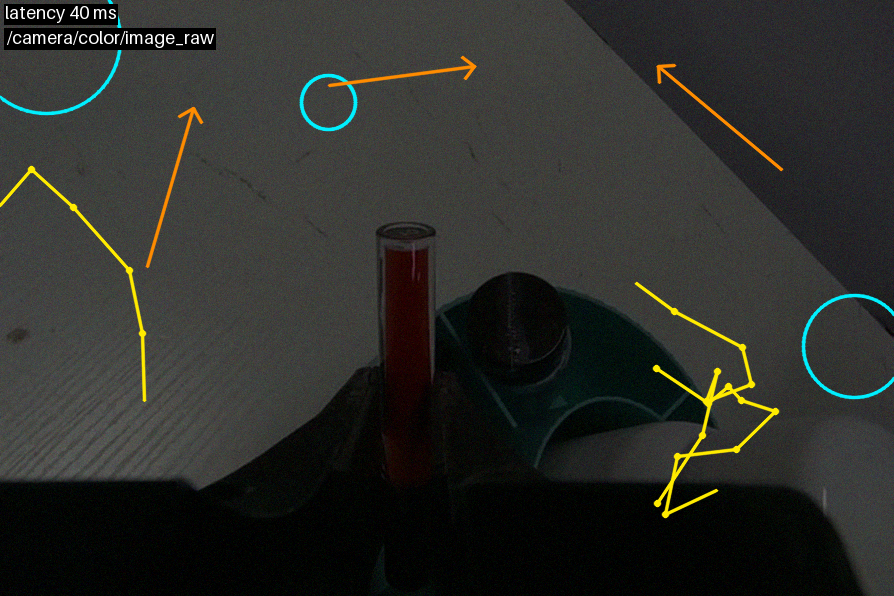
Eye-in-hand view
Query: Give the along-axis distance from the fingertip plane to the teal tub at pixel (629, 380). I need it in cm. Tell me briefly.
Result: 4.2 centimetres along the approach axis.
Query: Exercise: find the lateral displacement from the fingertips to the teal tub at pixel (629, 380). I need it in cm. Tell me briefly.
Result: That's 8.1 centimetres right.
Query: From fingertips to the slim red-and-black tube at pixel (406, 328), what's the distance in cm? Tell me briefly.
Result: Something like 2.2 centimetres.
